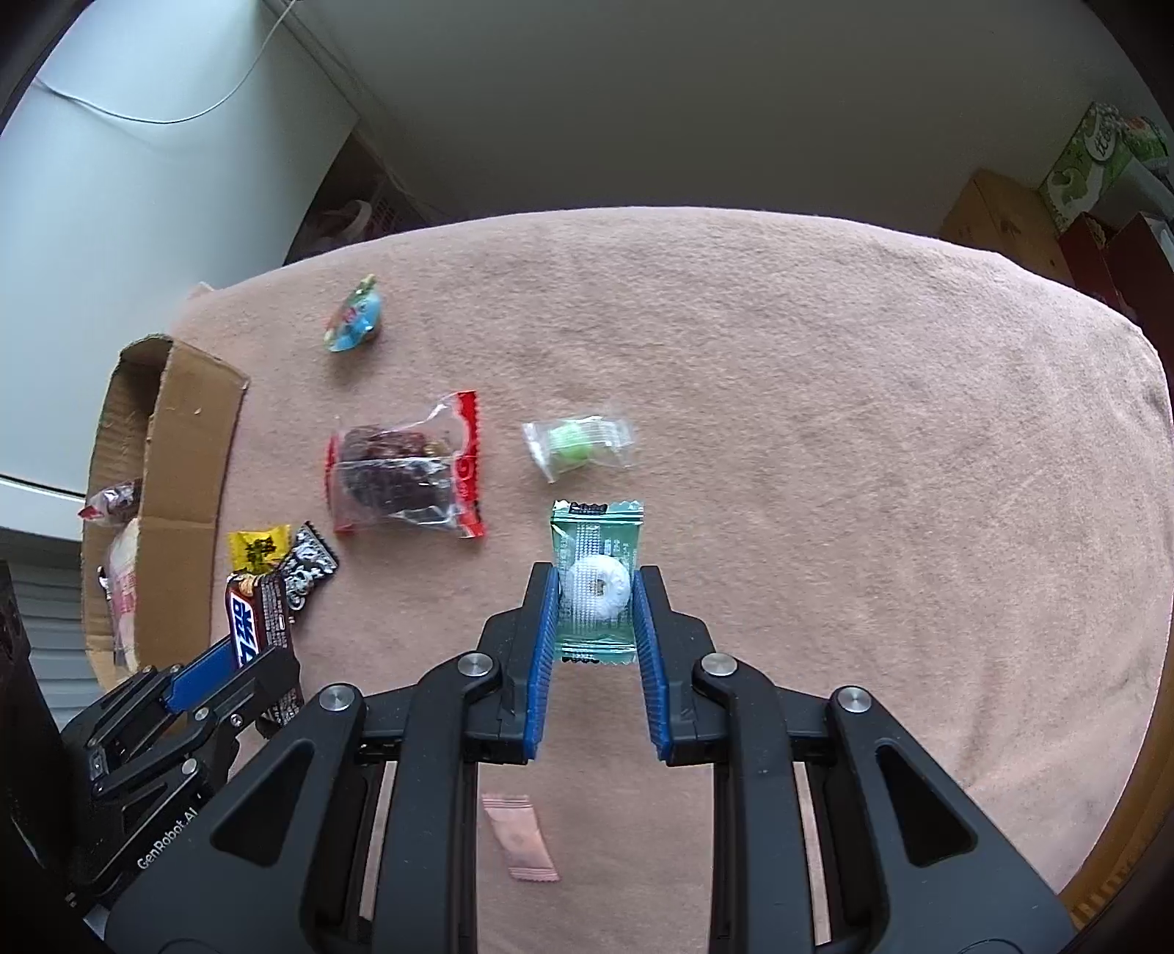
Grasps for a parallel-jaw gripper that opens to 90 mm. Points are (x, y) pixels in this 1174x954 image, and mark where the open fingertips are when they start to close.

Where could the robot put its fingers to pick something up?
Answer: [[307, 366], [423, 269]]

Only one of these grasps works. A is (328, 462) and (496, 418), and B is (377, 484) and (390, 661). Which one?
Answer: A

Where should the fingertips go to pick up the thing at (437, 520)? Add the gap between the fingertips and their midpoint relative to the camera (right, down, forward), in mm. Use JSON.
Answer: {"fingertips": [[393, 548], [401, 409]], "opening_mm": 59, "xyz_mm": [-81, 6, 178]}

